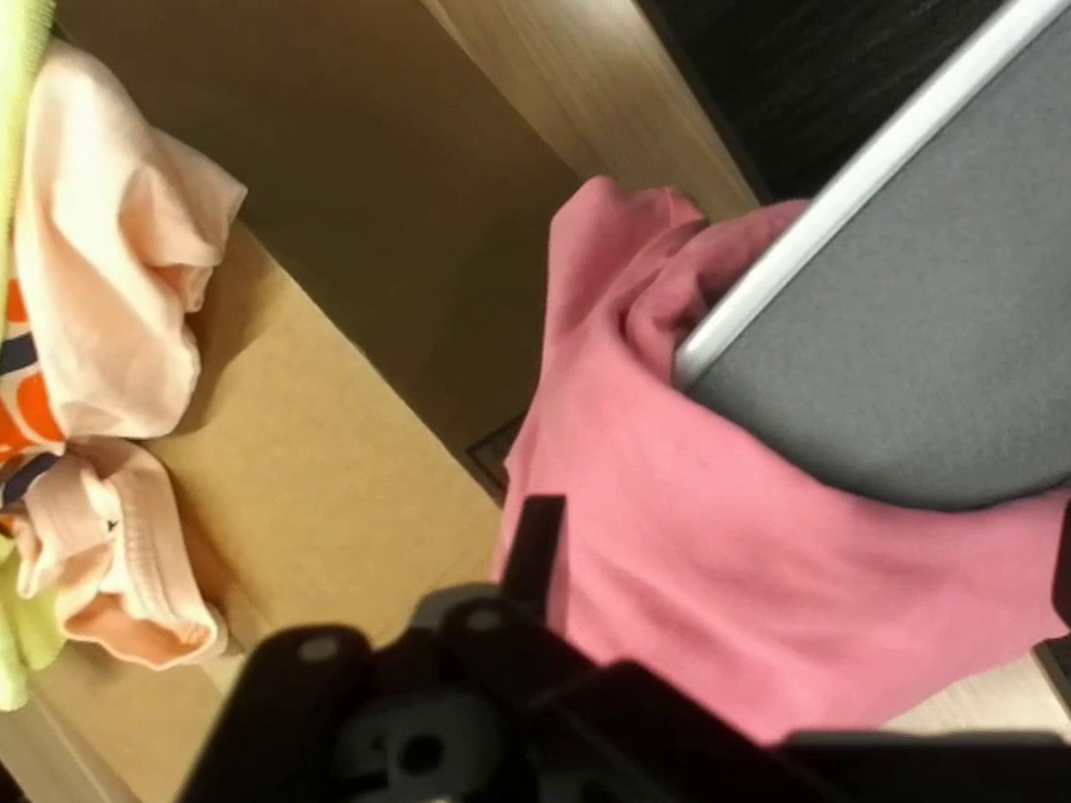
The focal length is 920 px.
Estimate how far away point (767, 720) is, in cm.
23.0
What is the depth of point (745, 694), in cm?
22.5
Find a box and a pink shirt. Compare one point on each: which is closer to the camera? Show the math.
Box: at (325, 475), depth: about 37.8 cm
Pink shirt: at (739, 497), depth: about 19.9 cm
Comparison: 19.9 < 37.8
Answer: pink shirt
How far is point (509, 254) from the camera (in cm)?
46.4
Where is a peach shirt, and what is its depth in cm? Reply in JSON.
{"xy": [108, 272], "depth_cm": 33.0}
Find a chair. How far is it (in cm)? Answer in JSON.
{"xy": [965, 298], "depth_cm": 17.9}
